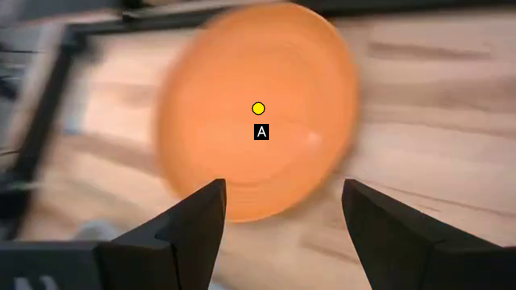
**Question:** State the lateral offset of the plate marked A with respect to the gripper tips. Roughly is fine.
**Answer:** I'd say 14mm left.

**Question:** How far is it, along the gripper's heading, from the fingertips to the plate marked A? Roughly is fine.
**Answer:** The plate marked A is 205mm ahead.

